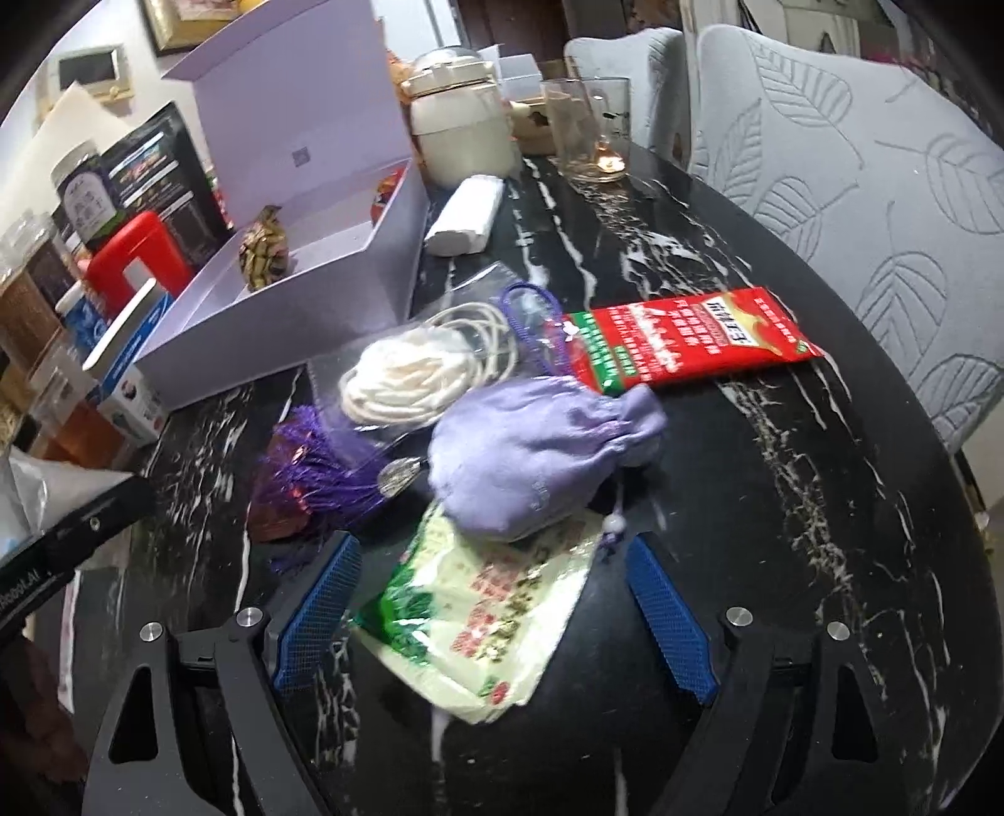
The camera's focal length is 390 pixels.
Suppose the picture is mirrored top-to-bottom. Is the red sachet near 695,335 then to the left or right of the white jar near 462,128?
Right

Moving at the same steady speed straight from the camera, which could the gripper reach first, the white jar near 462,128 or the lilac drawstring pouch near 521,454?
The lilac drawstring pouch

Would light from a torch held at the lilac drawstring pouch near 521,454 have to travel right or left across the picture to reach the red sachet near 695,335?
Right

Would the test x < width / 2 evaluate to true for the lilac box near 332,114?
Yes

